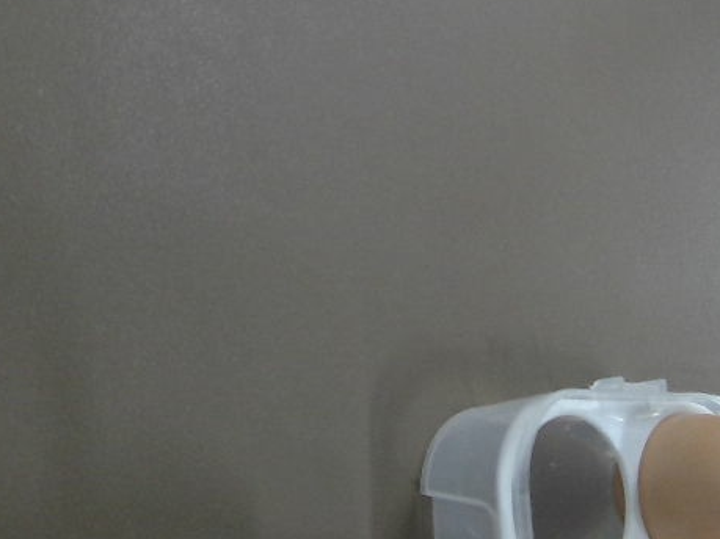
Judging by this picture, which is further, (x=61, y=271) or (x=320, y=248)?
(x=320, y=248)

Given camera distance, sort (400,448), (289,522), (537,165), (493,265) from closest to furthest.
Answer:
(289,522), (400,448), (493,265), (537,165)

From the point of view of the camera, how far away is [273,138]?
0.19m

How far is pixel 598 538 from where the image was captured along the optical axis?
198 millimetres

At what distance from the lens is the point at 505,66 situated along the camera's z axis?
24.6 cm

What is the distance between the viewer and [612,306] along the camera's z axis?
0.25m

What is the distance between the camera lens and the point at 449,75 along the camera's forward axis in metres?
0.23

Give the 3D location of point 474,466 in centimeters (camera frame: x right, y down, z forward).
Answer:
(2.7, 4.7, 17.2)

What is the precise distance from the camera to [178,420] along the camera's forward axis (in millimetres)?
158

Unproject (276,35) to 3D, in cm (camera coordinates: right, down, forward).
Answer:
(-2.2, -6.2, 19.5)

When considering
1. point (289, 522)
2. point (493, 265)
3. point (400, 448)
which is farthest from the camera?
point (493, 265)

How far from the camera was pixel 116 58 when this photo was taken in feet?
0.56

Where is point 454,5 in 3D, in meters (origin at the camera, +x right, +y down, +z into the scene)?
(0.031, -0.087, 0.238)

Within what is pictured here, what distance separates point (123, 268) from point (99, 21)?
0.06 metres

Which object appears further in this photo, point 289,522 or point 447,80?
point 447,80

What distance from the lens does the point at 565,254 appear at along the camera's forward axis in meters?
0.24

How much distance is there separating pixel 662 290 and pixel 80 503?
0.21 metres

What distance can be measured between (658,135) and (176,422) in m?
0.23

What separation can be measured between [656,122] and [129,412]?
23.6cm

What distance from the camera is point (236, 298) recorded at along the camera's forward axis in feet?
0.56

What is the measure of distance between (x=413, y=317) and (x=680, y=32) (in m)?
0.21

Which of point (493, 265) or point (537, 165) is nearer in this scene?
point (493, 265)

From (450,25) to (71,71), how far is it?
0.400 feet
